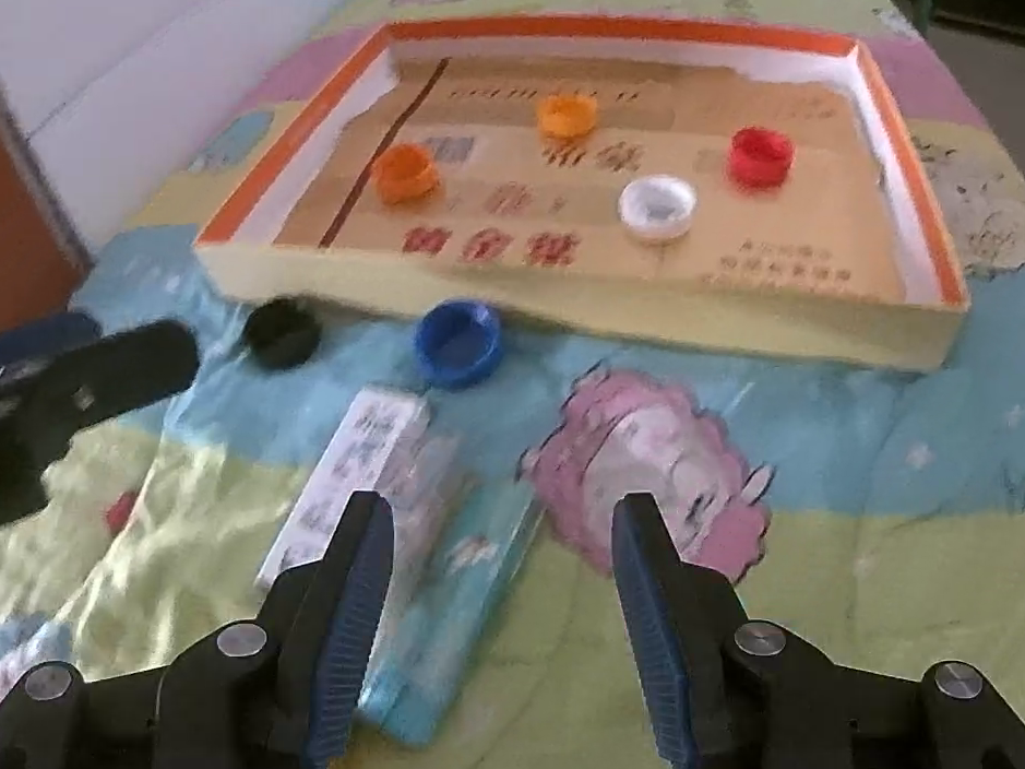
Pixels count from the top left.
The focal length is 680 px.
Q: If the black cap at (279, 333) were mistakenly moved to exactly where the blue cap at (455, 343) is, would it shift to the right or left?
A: right
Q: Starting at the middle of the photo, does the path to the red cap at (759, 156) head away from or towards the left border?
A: away from
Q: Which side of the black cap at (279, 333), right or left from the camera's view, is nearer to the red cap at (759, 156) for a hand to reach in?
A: right
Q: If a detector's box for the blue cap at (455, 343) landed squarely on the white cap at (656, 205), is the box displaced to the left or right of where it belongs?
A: right
